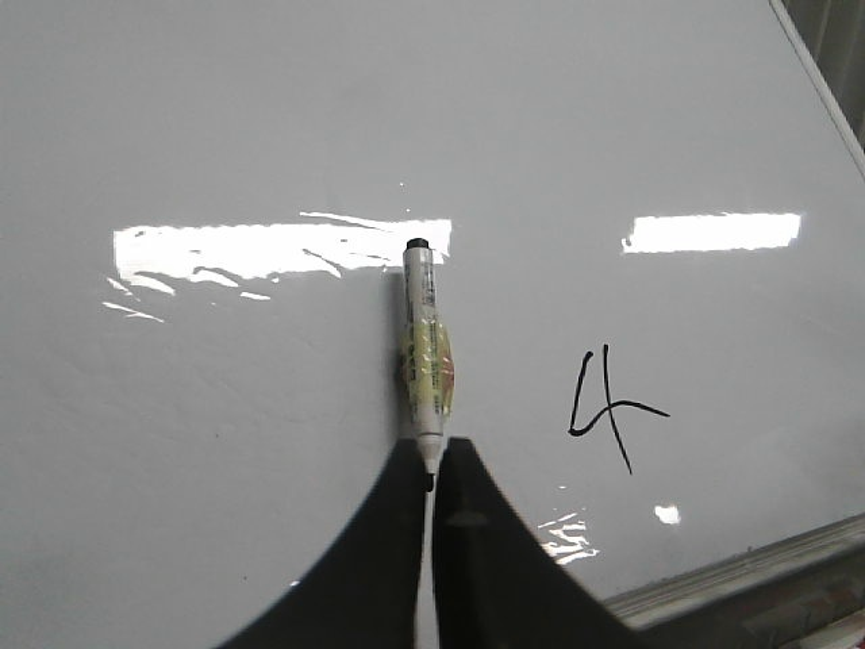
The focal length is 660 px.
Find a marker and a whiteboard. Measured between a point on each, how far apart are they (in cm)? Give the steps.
Marker: at (427, 364), depth: about 32.2 cm
Whiteboard: at (223, 169), depth: about 34.8 cm
Difference in the image plane: about 14.5 cm
Depth difference = 34.8 - 32.2 = 2.6 cm
Total distance = sqrt(difference in the image plane^2 + depth difference^2) = sqrt(14.5^2 + 2.6^2) = 14.7 cm
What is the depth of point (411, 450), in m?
0.112
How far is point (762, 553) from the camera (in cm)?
36.6
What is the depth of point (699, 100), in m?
0.529
